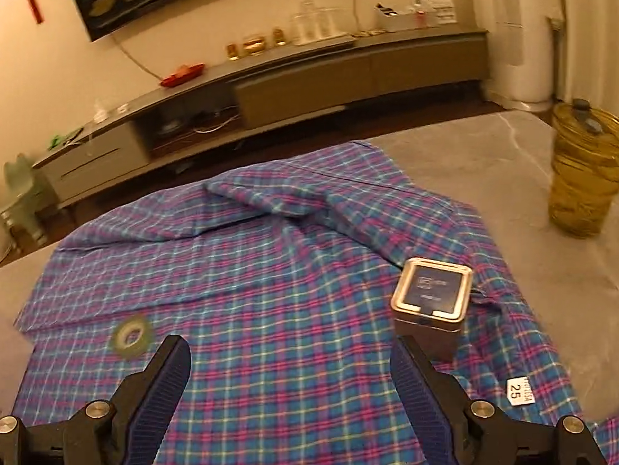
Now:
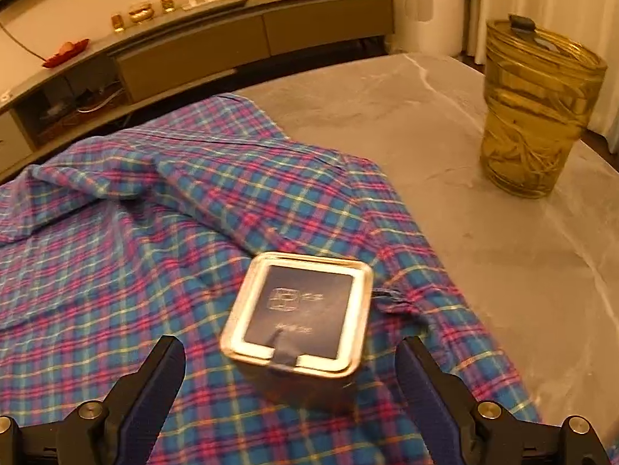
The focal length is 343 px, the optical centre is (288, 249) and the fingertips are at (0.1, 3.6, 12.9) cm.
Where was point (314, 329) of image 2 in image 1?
[441, 299]
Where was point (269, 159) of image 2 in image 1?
[403, 199]
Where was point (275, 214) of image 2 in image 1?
[408, 238]
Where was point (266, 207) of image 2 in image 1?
[403, 233]
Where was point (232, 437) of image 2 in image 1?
[376, 374]
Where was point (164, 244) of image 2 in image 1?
[328, 252]
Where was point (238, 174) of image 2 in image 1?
[382, 209]
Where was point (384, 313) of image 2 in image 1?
[475, 304]
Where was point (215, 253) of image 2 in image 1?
[367, 260]
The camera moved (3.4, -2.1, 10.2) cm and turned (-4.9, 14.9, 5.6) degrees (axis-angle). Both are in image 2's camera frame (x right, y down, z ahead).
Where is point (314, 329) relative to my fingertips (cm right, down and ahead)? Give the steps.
In image 1: (441, 299)
Lens distortion: noticeable, but triangulation still works here
Corrected for the turn = (441, 299) rotated by (4.9, -14.9, -5.6) degrees = (345, 257)
Parallax in y = 257 − 329 = -72 px
Pixels from centre = 257 − 249 = 8 px
Depth = (focal length × move down − pixels from centre × move ahead) ÷ parallax = (343 × (-2.1) − 8 × 10.2) ÷ (-72) = (-720.3 − 81.6) ÷ (-72) = -801.9 ÷ (-72) = 11.1 cm
Right of the camera = (x − centre x) × depth ÷ focal length = (314 − 288) × 11.1 ÷ 343 = 0.8 cm
Down from the camera = (y − centre y) × depth ÷ focal length = (329 − 249) × 11.1 ÷ 343 = 2.6 cm
From the fingertips = (right, down, depth) − fingertips = (0.8, 2.6, 11.1) − (0.1, 3.6, 12.9) = (0.7, -1.0, -1.8) cm
Would closing now pinch that exact spot? maybe
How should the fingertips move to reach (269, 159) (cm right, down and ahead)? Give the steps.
In image 1: (403, 199)
Lens distortion: too large to triangulate
Depth ≈ 23.6 cm
Right of the camera ≈ -1.3 cm
Down from the camera ≈ -6.4 cm
From the fingertips = (right, down, depth) − fingertips = (-1.3, -6.4, 23.6) − (0.1, 3.6, 12.9) = (-1.4, -10.0, 10.7) cm
Would closing now pinch that exact spot? no
